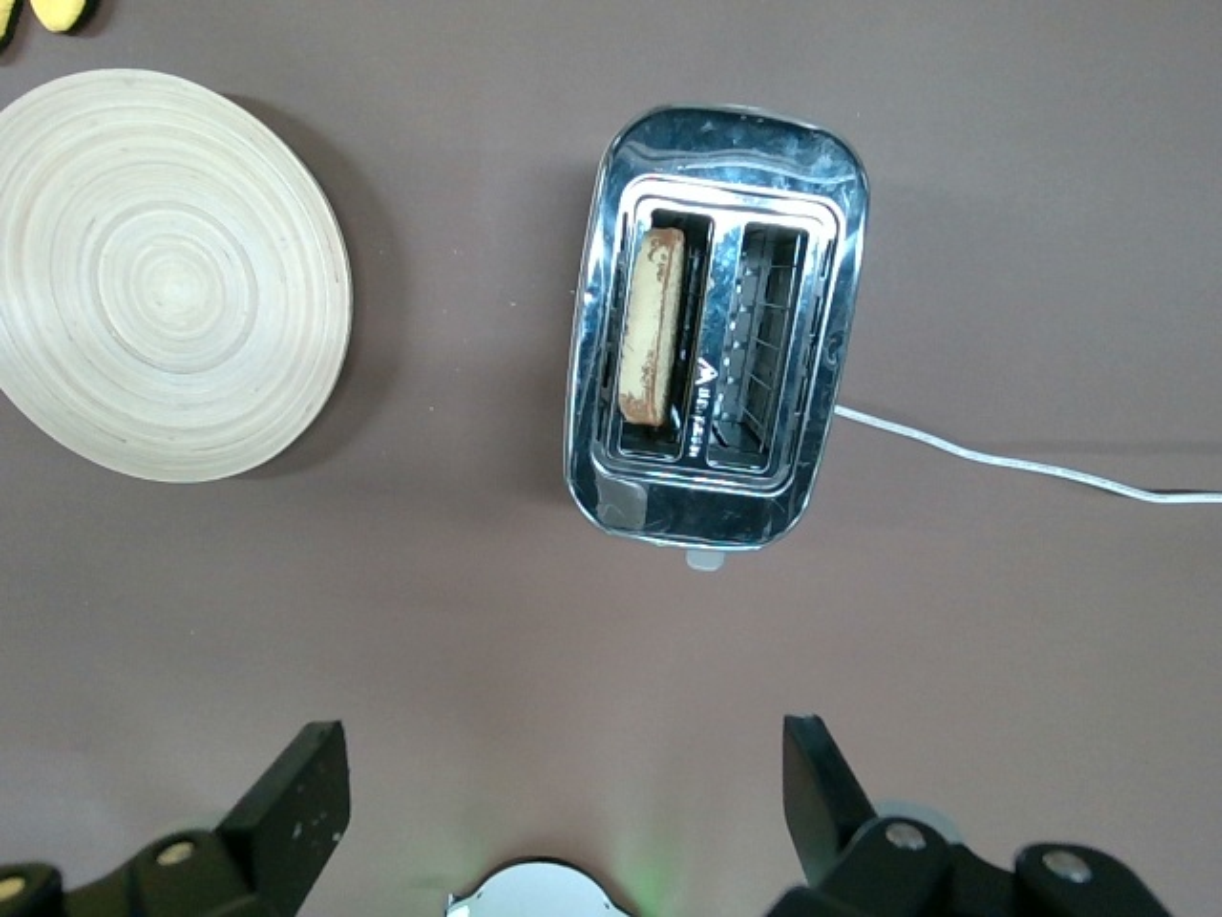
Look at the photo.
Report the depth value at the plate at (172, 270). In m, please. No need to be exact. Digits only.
0.58
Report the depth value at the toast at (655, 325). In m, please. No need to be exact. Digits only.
0.38
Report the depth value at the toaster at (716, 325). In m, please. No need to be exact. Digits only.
0.41
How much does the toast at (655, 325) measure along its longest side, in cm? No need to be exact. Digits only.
10
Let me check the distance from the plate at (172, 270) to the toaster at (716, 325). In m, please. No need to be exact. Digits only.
0.45
